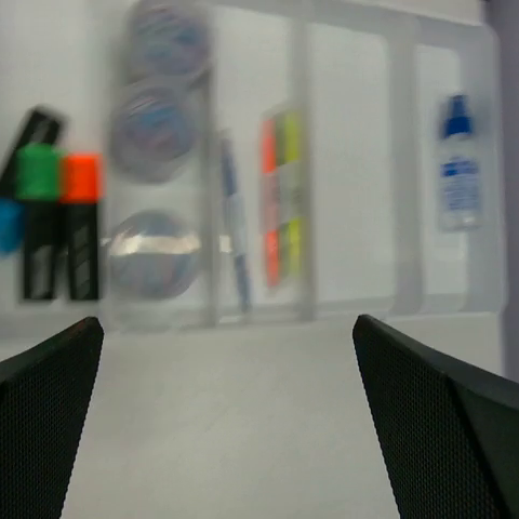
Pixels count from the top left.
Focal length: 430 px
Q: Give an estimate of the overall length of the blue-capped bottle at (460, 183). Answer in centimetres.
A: Probably 13.0cm.
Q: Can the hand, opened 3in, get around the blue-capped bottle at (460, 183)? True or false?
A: true
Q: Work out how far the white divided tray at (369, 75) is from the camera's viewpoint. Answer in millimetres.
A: Its depth is about 394mm.
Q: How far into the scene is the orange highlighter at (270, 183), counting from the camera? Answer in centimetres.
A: It's about 35.4cm away.
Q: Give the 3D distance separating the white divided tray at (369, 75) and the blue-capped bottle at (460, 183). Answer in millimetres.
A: It comes to 135mm.
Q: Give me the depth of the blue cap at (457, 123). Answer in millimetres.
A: I'd say 404mm.
